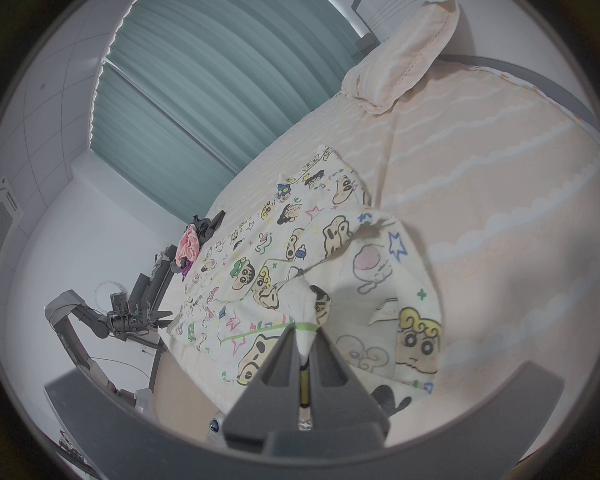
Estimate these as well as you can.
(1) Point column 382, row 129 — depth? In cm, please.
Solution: 24.8 centimeters
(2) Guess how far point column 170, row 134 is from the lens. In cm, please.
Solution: 127.8 centimeters
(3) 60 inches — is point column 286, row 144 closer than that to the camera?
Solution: yes
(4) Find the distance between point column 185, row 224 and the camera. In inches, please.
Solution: 94.1 inches
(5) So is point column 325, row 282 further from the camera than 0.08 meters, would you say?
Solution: yes
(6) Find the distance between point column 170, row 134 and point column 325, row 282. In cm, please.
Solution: 220.4 centimeters
